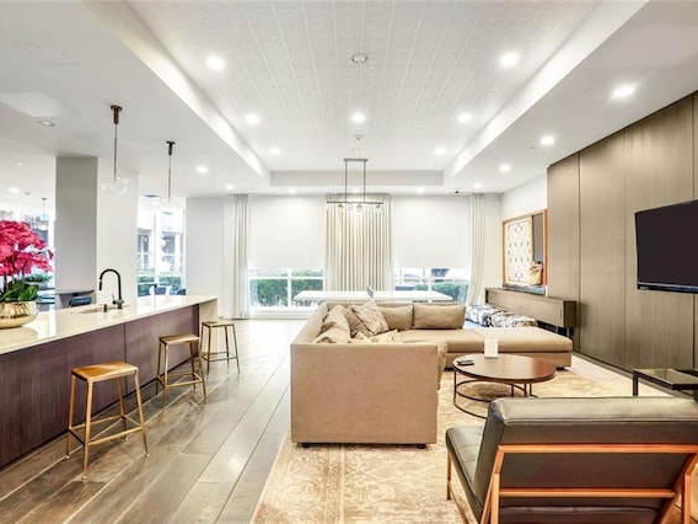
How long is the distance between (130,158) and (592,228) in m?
6.52

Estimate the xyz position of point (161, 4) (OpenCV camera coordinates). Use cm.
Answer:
(-131, -179, 276)

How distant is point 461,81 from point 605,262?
3005 millimetres

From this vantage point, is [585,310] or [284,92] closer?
[284,92]

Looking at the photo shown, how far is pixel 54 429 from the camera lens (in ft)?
9.55

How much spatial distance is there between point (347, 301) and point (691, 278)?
12.8 ft

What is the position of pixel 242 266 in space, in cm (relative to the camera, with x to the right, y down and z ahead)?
(-242, 10, 901)

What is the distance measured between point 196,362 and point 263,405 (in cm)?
181

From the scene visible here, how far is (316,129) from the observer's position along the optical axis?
543 cm

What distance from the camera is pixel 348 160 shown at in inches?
281

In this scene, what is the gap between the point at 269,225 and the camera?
9.09 m

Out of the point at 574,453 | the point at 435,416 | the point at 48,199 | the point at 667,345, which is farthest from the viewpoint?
the point at 48,199

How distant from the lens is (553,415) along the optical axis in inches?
53.6

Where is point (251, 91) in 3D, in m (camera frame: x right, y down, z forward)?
(-1.04, -1.80, 4.19)

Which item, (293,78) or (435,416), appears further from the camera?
(293,78)

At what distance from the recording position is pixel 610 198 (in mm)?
4955

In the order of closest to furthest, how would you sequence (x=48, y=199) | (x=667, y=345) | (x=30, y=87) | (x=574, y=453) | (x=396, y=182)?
(x=574, y=453), (x=30, y=87), (x=667, y=345), (x=396, y=182), (x=48, y=199)

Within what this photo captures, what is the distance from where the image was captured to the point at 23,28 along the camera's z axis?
2.51 meters

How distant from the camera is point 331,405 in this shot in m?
2.76

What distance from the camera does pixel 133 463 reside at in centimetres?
258

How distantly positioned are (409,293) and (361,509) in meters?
5.10

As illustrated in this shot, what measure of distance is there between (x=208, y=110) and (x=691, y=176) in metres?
4.91
